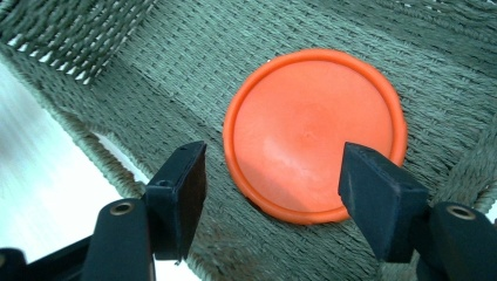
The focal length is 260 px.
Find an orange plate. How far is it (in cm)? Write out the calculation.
Location: (314, 102)
Opposite edges: (248, 198), (375, 69)
Apparent size = sqrt((375 - 248)^2 + (198 - 69)^2) = 181 px
Physical size: about 15.0 cm
Depth = focal length * physical size / apparent size = 260 * 15.0 / 181 = 21.5 cm
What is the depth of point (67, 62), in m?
0.291
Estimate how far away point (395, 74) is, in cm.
22.4
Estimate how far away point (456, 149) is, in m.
0.196
